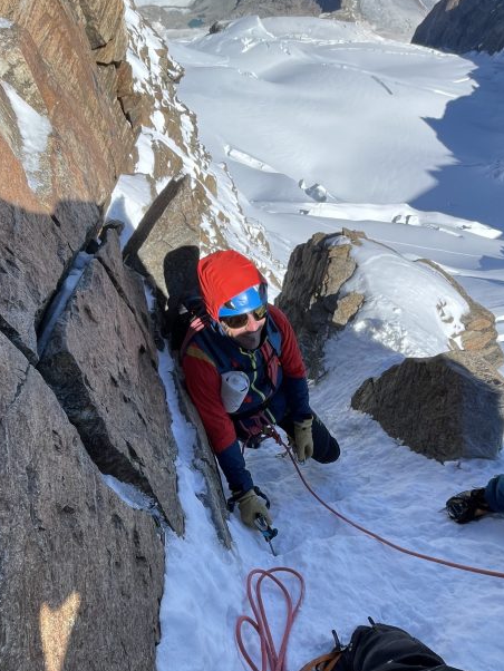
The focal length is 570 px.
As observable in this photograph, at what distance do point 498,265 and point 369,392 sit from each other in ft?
59.0

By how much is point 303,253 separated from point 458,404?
463 centimetres

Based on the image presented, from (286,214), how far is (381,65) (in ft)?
128

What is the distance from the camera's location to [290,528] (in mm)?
3910

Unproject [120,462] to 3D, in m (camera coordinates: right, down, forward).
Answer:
(-0.60, 0.58, 2.55)

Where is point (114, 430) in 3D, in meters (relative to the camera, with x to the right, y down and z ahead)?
(-0.64, 0.44, 2.58)

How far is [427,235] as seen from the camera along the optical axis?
24526mm

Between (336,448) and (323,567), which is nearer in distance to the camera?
(323,567)

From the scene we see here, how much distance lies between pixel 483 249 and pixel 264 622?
79.2ft

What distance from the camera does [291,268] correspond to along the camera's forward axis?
9093 millimetres

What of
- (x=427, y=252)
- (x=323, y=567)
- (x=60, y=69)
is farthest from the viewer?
(x=427, y=252)

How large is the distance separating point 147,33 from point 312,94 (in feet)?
95.1

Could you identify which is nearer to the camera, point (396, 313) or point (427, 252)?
point (396, 313)

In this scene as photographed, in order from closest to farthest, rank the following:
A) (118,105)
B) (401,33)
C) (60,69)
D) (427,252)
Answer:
1. (60,69)
2. (118,105)
3. (427,252)
4. (401,33)

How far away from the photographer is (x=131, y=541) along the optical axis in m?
2.20

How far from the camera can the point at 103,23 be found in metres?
8.45

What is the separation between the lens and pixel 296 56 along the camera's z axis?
53.0 meters

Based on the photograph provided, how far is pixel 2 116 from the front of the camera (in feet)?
13.0

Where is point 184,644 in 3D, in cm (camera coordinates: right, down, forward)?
(-28, 127, 218)

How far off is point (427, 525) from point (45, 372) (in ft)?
8.91

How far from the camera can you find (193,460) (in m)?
3.48

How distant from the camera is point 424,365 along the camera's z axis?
5057 mm
